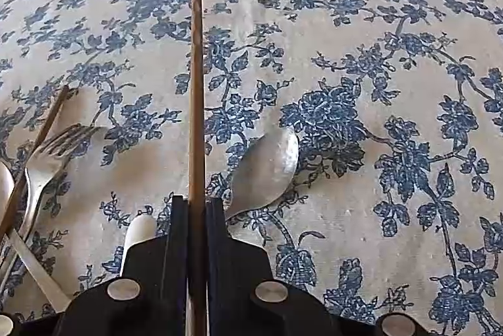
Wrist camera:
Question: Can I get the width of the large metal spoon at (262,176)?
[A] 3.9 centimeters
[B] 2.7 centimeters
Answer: B

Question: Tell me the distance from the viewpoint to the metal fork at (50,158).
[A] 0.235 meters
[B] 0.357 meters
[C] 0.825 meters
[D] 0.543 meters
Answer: A

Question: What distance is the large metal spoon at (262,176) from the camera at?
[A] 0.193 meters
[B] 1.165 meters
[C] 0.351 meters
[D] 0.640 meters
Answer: A

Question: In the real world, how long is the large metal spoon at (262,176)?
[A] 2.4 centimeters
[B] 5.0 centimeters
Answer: B

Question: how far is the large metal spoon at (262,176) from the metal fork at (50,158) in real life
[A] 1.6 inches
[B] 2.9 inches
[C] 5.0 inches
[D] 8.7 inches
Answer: C

